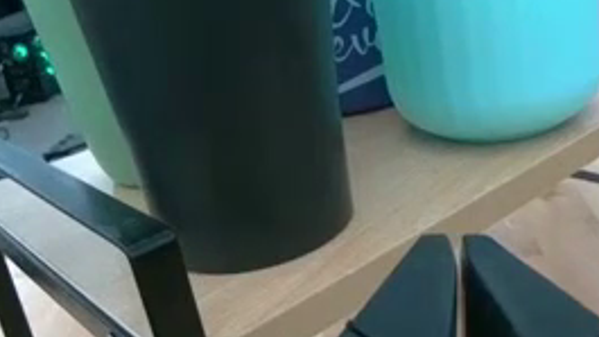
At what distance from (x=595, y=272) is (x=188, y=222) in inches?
12.20

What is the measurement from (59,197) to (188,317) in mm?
52

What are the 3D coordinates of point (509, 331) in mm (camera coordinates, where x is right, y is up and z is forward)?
(22, -17, 76)

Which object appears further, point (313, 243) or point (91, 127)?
point (91, 127)

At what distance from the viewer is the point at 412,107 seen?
0.857 feet

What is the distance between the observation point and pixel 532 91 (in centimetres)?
24.6

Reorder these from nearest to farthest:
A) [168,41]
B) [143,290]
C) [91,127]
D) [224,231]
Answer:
[143,290] → [168,41] → [224,231] → [91,127]

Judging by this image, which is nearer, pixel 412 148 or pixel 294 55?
pixel 294 55

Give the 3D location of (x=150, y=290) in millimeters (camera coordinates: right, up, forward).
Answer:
(-30, -25, 158)

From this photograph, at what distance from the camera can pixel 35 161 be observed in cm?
21.8

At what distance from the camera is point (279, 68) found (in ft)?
0.64

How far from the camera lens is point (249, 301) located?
192 millimetres

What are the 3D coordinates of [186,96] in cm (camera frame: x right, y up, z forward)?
(-2.8, 1.8, 18.8)

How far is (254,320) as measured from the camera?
184 millimetres

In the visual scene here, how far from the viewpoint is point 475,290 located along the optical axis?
8.9 centimetres

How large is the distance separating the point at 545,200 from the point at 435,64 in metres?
0.32

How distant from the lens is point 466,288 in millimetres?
92

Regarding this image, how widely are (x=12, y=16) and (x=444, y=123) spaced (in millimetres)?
6130

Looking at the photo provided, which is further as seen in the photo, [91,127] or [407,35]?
[91,127]

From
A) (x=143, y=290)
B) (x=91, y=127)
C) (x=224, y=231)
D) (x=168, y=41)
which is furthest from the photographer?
(x=91, y=127)

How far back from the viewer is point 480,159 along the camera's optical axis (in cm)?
24.8

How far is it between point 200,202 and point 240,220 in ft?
0.04

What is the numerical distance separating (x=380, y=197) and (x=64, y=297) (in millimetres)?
100
